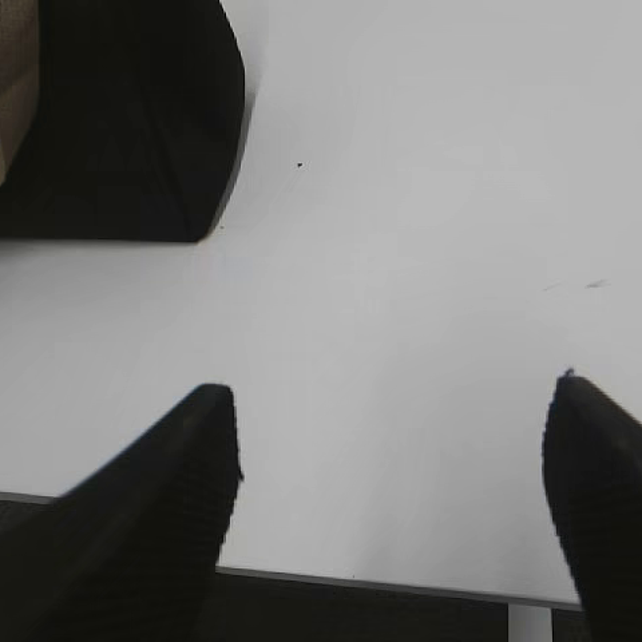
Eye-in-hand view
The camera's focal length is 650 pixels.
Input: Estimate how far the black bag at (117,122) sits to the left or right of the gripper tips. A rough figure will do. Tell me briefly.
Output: It's 15 cm left.
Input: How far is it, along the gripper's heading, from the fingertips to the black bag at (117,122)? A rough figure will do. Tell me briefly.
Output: Something like 28 cm.
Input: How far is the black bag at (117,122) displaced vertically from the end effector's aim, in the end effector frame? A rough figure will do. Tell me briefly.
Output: Looks like 1 cm up.
